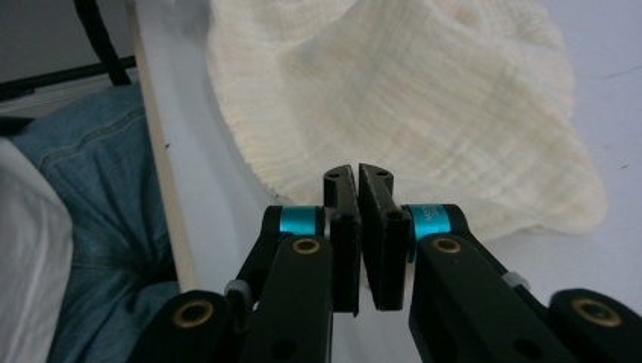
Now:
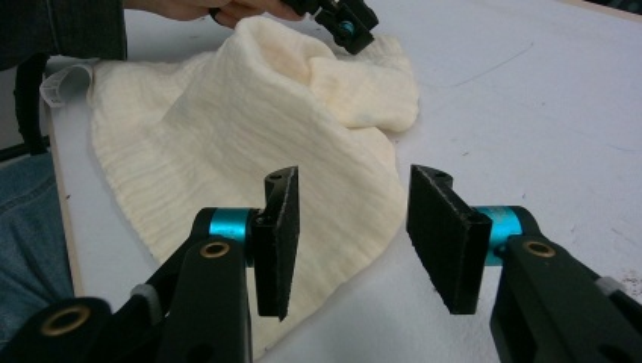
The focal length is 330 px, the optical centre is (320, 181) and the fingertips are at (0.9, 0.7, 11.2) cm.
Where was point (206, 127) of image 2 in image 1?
[334, 80]
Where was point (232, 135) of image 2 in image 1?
[376, 90]
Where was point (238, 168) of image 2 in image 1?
[376, 129]
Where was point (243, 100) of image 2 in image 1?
[405, 48]
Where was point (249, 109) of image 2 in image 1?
[412, 59]
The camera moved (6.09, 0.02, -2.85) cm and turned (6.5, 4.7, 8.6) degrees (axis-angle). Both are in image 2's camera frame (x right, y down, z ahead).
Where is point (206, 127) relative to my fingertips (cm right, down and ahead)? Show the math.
Match in image 1: (334, 80)
Lens distortion: small
With the camera's turn undone = (334, 80) rotated by (-6.5, -4.7, -8.6) degrees = (295, 121)
Disparity in x = 295 − 206 = 89 px
Pixels from centre = 295 − 320 = -25 px
Depth = (focal length × move right − pixels from centre × move ahead) / disparity = (330 × 6.09 − (-25) × (-2.85)) / 89 = (2009.7 − 71.25) / 89 = 1938.45 / 89 = 21.8 cm
Right of the camera = (x − centre x) × depth / focal length = (206 − 320) × 21.8 / 330 = -7.5 cm
Down from the camera = (y − centre y) × depth / focal length = (127 − 181) × 21.8 / 330 = -3.6 cm
Offset = (right, down, depth) − fingertips = (-7.5, -3.6, 21.8) − (0.9, 0.7, 11.2) = (-8.4, -4.3, 10.6) cm
If I closed now, would that point be between the fingertips? no
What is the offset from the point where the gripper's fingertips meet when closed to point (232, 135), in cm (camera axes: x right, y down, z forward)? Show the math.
Match in image 1: (376, 90)
Lens distortion: small
With the camera's turn undone = (376, 90) rotated by (-6.5, -4.7, -8.6) degrees = (337, 125)
Disparity in x = 337 − 232 = 105 px
Pixels from centre = 337 − 320 = 17 px
Depth = (focal length × move right − pixels from centre × move ahead) / disparity = (330 × 6.09 − 17 × (-2.85)) / 105 = (2009.7 − (-48.45)) / 105 = 2058.15 / 105 = 19.6 cm
Right of the camera = (x − centre x) × depth / focal length = (232 − 320) × 19.6 / 330 = -5.2 cm
Down from the camera = (y − centre y) × depth / focal length = (135 − 181) × 19.6 / 330 = -2.7 cm
Offset = (right, down, depth) − fingertips = (-5.2, -2.7, 19.6) − (0.9, 0.7, 11.2) = (-6.1, -3.4, 8.4) cm
If I closed now, would that point be between the fingertips? no
